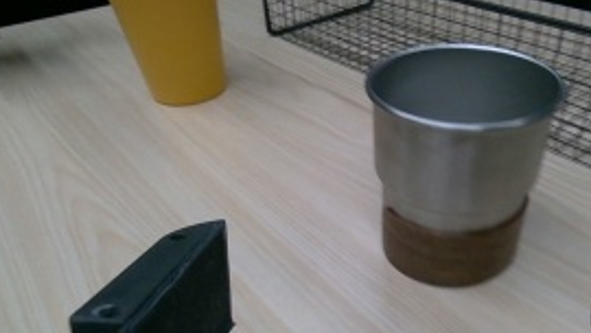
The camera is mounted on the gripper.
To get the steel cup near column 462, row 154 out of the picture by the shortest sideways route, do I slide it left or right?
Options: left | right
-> right
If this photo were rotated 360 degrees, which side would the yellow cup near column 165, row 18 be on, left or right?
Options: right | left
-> left
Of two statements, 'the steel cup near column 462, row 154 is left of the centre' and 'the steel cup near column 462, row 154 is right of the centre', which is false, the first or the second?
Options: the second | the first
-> the first
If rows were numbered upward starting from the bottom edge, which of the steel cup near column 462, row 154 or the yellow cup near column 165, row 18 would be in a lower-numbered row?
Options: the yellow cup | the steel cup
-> the steel cup
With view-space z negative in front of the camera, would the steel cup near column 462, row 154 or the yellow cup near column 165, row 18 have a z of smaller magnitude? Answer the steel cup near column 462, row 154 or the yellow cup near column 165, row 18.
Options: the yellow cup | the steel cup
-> the steel cup
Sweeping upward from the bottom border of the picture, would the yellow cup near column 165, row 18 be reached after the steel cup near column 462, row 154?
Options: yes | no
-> yes
